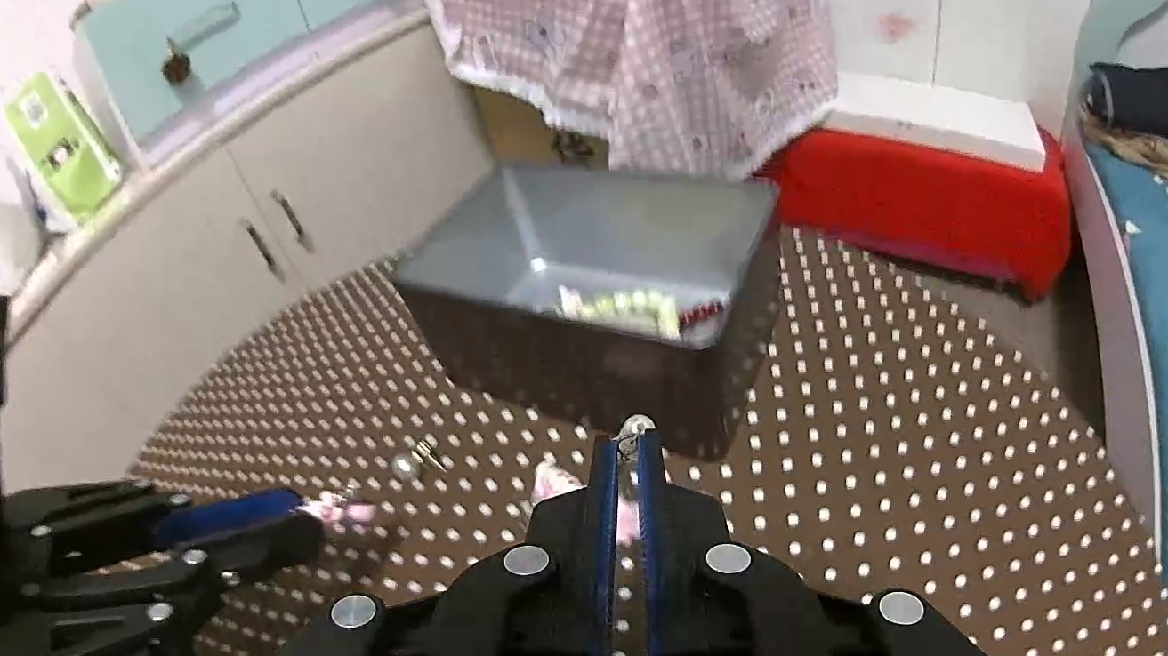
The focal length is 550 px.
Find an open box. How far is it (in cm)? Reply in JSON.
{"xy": [580, 256], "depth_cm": 29.8}
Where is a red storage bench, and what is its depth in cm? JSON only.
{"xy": [927, 203], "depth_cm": 106.8}
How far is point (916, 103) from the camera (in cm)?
108.3
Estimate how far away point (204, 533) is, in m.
0.136
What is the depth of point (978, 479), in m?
0.175
